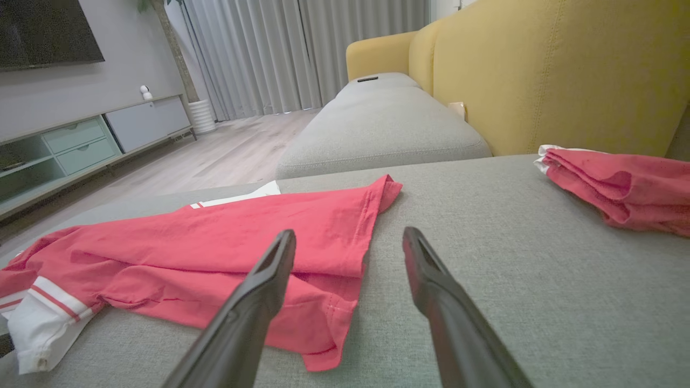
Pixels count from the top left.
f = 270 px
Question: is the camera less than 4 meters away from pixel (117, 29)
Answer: yes

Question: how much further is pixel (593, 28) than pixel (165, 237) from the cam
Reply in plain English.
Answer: The range offset of pixel (593, 28) beyond pixel (165, 237) is 0.13 meters.

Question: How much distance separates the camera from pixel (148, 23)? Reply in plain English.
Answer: The estimated depth of pixel (148, 23) from the camera is 2.74 meters.

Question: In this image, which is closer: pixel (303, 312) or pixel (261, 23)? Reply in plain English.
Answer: Comparing how far pixel (303, 312) and pixel (261, 23) are from the camera, the nearer is pixel (303, 312).

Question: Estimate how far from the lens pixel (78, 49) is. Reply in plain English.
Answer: Judging by eye, pixel (78, 49) is 1.97 meters from the camera.

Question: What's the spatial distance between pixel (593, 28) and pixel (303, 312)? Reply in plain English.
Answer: Measured point to point, pixel (593, 28) and pixel (303, 312) are 0.63 meters apart.

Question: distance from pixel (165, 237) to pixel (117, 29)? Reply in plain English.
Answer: The distance of pixel (165, 237) from pixel (117, 29) is about 3.39 meters.

